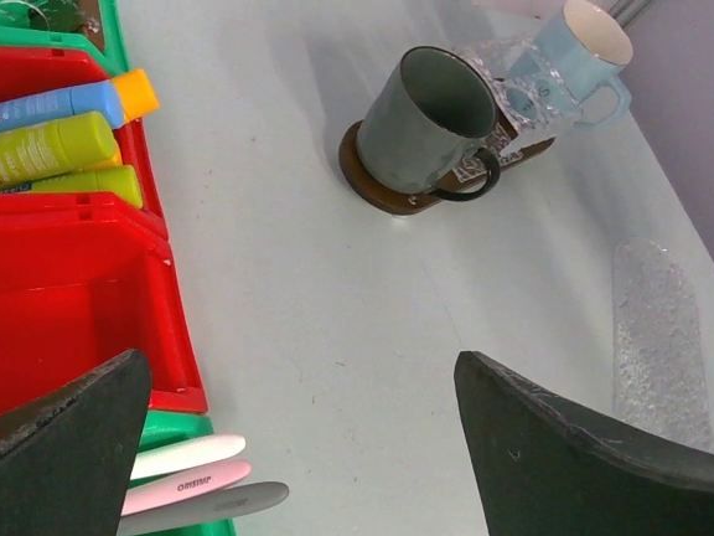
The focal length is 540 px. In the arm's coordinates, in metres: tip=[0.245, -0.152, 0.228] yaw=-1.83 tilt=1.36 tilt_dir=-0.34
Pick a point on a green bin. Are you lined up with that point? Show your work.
Green bin: pixel (174, 429)
Going straight down, the gripper lands at: (192, 467)
Gap right in the picture ≈ -0.013 m
Gap up in the picture ≈ 0.017 m
Picture right, in the arm's axes = (cos(yaw), sin(yaw)) = (cos(-1.83), sin(-1.83)) = (-0.256, -0.967)
Picture up, in the arm's axes = (-sin(yaw), cos(yaw)) = (0.967, -0.256)
Move = gap right × picture right + gap up × picture up = -0.013 × (-0.256, -0.967) + 0.017 × (0.967, -0.256) = (0.020, 0.008) m
New position = tip + move = (0.245, -0.152) + (0.020, 0.008) = (0.265, -0.144) m
Length of the move = √(0.020² + 0.008²) = 0.022 m
Lined up (within 0.02 m)? 0.022 ≥ 0.02, so no
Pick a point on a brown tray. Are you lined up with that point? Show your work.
Brown tray: pixel (386, 202)
Going straight down, the gripper lands at: (192, 467)
Gap right in the picture ≈ 0.149 m
Gap up in the picture ≈ 0.232 m
Picture right, in the arm's axes = (cos(yaw), sin(yaw)) = (cos(-1.83), sin(-1.83)) = (-0.256, -0.967)
Picture up, in the arm's axes = (-sin(yaw), cos(yaw)) = (0.967, -0.256)
Move = gap right × picture right + gap up × picture up = 0.149 × (-0.256, -0.967) + 0.232 × (0.967, -0.256) = (0.186, -0.203) m
New position = tip + move = (0.245, -0.152) + (0.186, -0.203) = (0.431, -0.355) m
Length of the move = √(0.186² + (-0.203)²) = 0.275 m
Lined up (within 0.02 m)? 0.275 ≥ 0.02, so no
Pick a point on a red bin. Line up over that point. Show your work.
Red bin: pixel (0, 214)
Going straight down, the gripper lands at: (192, 467)
Gap right in the picture ≈ -0.118 m
Gap up in the picture ≈ 0.119 m
Picture right, in the arm's axes = (cos(yaw), sin(yaw)) = (cos(-1.83), sin(-1.83)) = (-0.256, -0.967)
Picture up, in the arm's axes = (-sin(yaw), cos(yaw)) = (0.967, -0.256)
Move = gap right × picture right + gap up × picture up = -0.118 × (-0.256, -0.967) + 0.119 × (0.967, -0.256) = (0.145, 0.084) m
New position = tip + move = (0.245, -0.152) + (0.145, 0.084) = (0.390, -0.068) m
Length of the move = √(0.145² + 0.084²) = 0.168 m
Lined up already (within 0.02 m)? 0.168 ≥ 0.02, so no
